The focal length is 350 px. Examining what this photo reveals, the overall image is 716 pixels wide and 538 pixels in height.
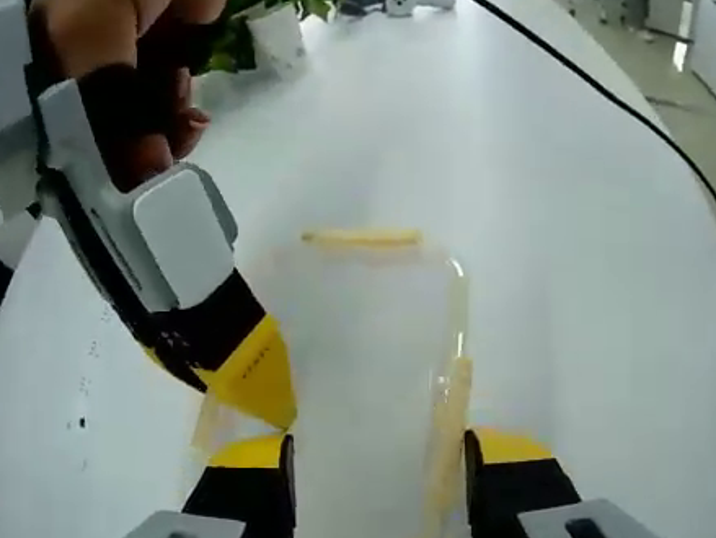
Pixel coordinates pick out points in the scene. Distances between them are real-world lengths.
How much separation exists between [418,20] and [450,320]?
1.857ft

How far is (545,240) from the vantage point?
0.733 feet

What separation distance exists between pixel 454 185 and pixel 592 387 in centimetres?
18.8

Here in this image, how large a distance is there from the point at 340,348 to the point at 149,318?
5.18 inches

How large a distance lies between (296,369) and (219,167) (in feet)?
0.923

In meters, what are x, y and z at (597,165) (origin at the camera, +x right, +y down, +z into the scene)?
(0.211, -0.093, 0.243)

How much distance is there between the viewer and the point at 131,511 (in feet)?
0.631

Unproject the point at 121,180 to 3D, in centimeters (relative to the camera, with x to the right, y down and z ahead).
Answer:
(-5.5, -2.1, 6.5)

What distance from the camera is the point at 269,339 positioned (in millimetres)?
94

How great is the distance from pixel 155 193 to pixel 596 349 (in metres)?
0.231

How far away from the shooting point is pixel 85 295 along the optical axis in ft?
1.153

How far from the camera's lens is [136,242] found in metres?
0.064

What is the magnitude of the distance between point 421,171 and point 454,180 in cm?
3.1

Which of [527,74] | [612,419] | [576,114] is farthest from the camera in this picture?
[527,74]

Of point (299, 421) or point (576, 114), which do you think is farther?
point (576, 114)

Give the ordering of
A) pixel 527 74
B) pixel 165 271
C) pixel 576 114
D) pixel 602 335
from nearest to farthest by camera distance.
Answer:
pixel 165 271, pixel 602 335, pixel 576 114, pixel 527 74

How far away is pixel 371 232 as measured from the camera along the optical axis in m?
0.270

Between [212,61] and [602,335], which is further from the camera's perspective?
[212,61]

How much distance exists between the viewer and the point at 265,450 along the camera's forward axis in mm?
84

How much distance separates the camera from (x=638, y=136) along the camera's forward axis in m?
0.247

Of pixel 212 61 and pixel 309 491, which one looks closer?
pixel 309 491

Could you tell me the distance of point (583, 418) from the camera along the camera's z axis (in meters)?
0.157

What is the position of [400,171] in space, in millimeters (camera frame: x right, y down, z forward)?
(37, -86, 297)
